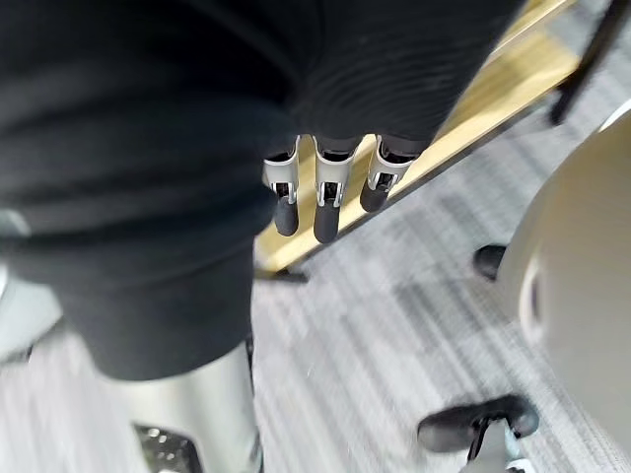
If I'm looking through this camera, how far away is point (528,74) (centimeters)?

Maybe 42.7 centimeters.

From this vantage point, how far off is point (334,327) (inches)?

24.6 inches from the camera.

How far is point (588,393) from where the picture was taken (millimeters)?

164 millimeters.

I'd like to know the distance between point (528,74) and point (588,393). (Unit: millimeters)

456 millimeters or so.

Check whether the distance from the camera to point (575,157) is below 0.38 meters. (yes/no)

yes

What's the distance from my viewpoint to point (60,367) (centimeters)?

Point (60,367) sits about 102.4 centimeters away.

